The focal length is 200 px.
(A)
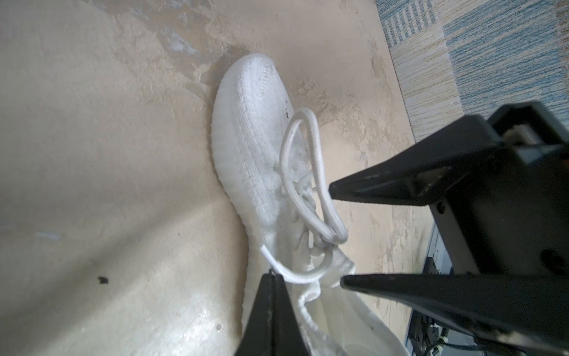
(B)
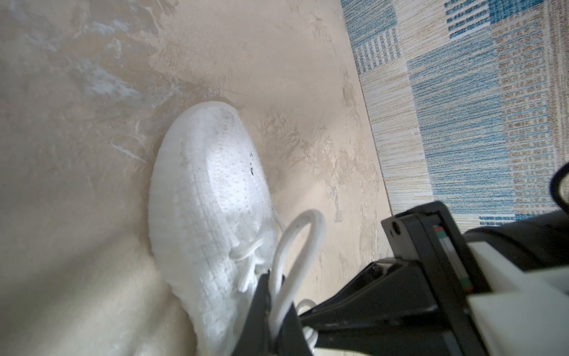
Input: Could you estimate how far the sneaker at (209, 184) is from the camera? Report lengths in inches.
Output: 4.7
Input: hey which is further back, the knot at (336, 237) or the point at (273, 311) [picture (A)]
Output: knot at (336, 237)
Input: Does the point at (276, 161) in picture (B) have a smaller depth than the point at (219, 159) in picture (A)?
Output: Nope.
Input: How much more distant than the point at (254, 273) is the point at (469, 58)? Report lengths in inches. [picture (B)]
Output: 12.1
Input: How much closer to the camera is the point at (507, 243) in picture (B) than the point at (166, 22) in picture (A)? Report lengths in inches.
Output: 1.3
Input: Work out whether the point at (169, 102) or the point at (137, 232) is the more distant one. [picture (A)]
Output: point at (169, 102)
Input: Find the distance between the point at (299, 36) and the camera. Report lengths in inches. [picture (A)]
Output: 10.1
